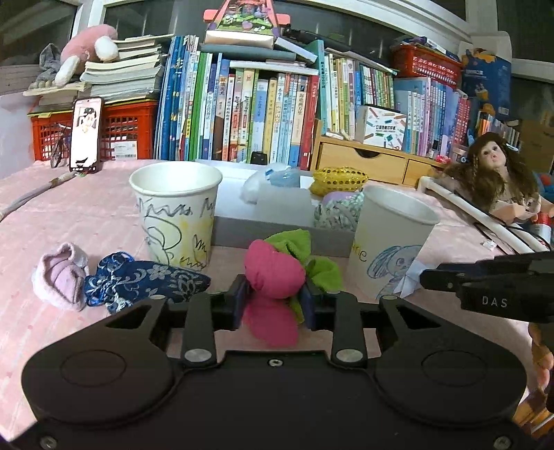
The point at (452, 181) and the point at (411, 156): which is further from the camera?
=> the point at (411, 156)
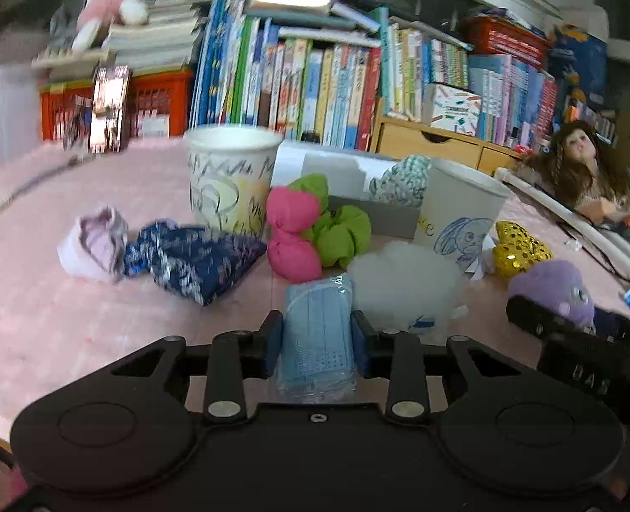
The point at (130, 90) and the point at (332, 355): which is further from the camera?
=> the point at (130, 90)
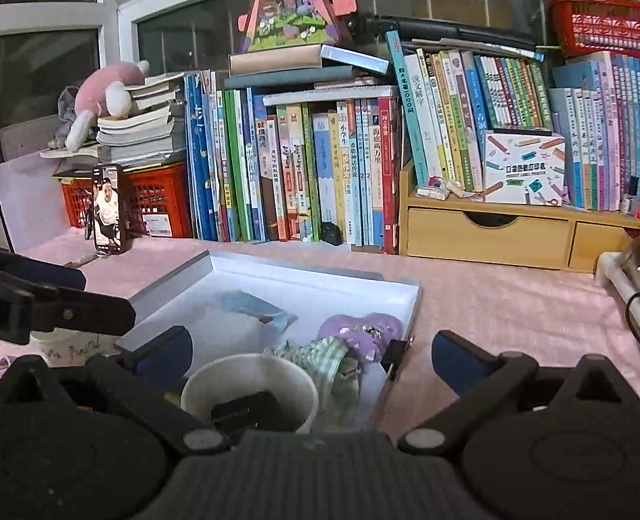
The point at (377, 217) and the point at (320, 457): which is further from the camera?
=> the point at (377, 217)
